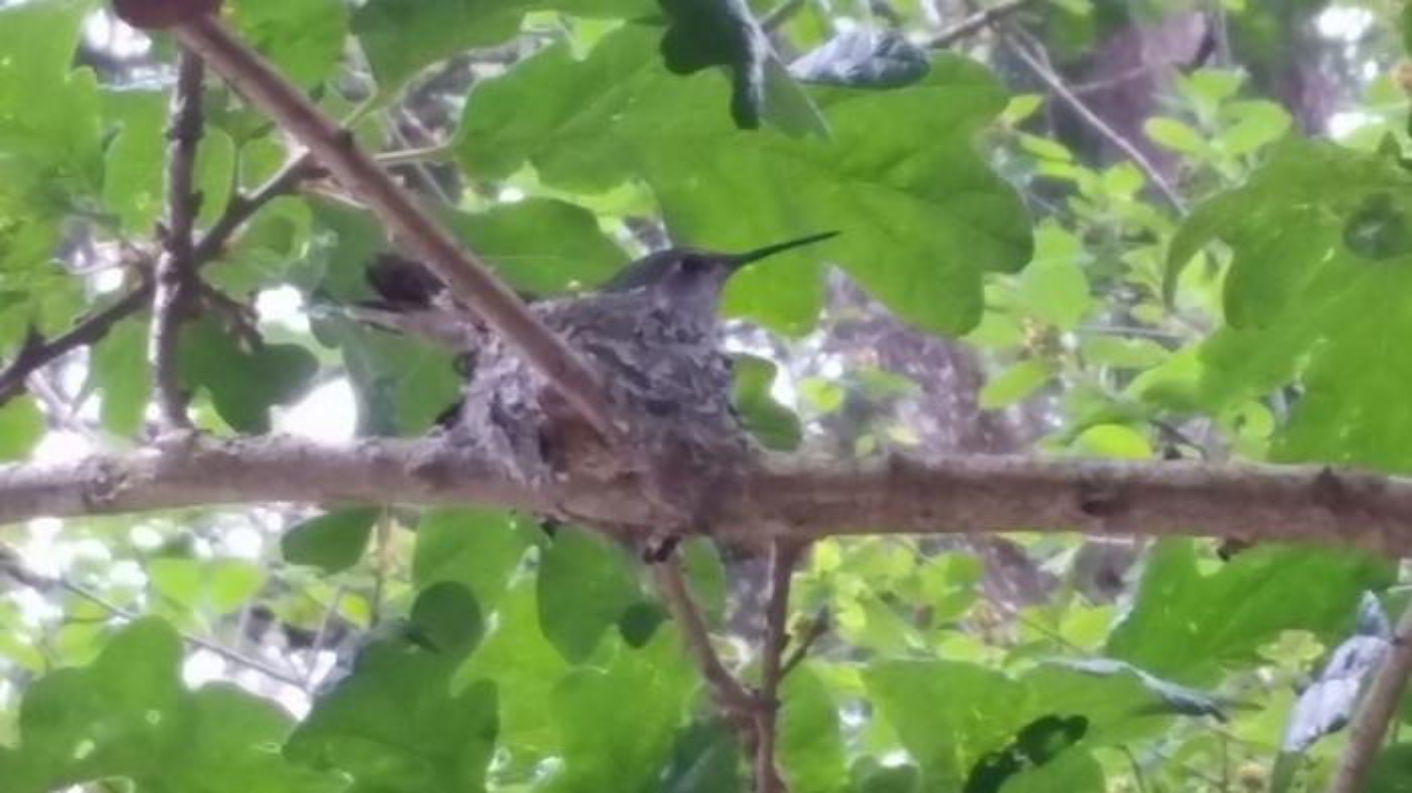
Would the green leaf at pixel <775, 176> be more than 1 metre from the camera in this shot? (Y/N) N
depth from camera for the spot at pixel <1183, 640>
Use a full sentence. The z-distance from the camera to the spot at pixel <1183, 640> is 0.501 metres.
quick q: the spot at pixel <243, 162> under 0.4 metres from the cam? (Y/N) N
Depth of the spot at pixel <795, 291> from the viewer? Use a full sentence. The camera is separated from the spot at pixel <795, 291> by 0.532 metres.
